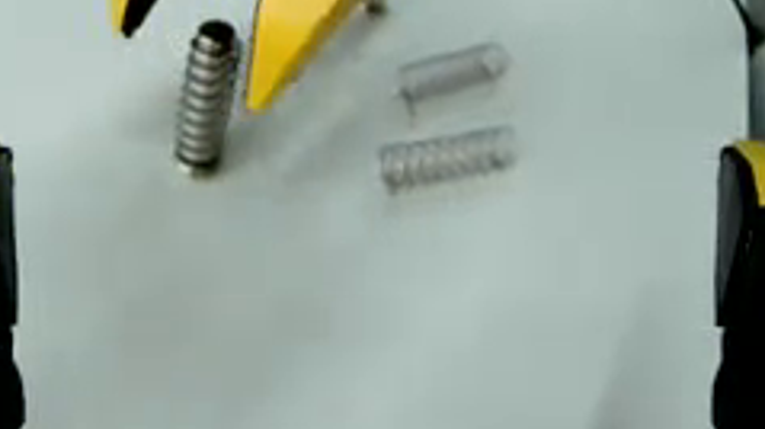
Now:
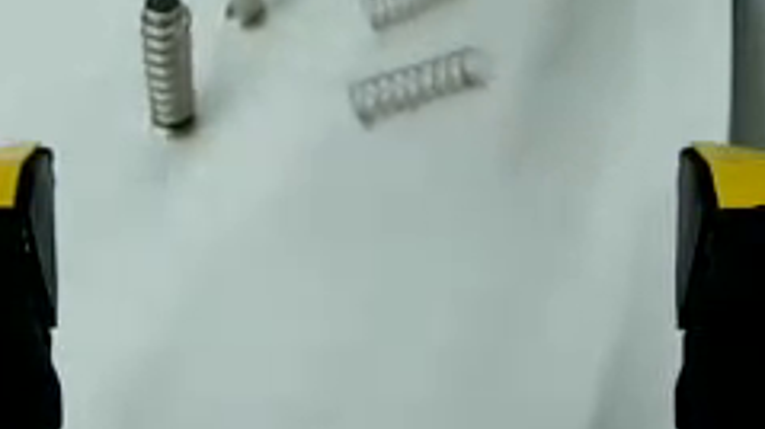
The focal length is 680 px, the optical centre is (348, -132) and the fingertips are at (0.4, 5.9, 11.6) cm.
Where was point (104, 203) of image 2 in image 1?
[118, 229]
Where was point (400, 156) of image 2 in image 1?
[426, 224]
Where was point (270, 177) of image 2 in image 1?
[295, 227]
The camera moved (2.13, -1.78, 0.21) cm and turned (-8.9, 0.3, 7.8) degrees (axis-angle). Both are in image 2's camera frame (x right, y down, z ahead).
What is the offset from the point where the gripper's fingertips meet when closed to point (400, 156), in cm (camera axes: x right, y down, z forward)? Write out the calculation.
Same point in image 1: (426, 224)
Lens distortion: too large to triangulate
Depth ≈ 22.1 cm
Right of the camera ≈ 1.8 cm
Down from the camera ≈ 10.1 cm
Offset = (right, down, depth) - fingertips = (1.8, 10.1, 22.1) - (0.4, 5.9, 11.6) = (1.4, 4.2, 10.5) cm
Would closing now pinch that exact spot? no
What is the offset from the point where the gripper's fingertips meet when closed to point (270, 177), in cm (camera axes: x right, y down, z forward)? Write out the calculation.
Same point in image 1: (295, 227)
Lens distortion: too large to triangulate
Depth ≈ 20.7 cm
Right of the camera ≈ -2.6 cm
Down from the camera ≈ 10.2 cm
Offset = (right, down, depth) - fingertips = (-2.6, 10.2, 20.7) - (0.4, 5.9, 11.6) = (-3.0, 4.3, 9.1) cm
Would closing now pinch that exact spot? no
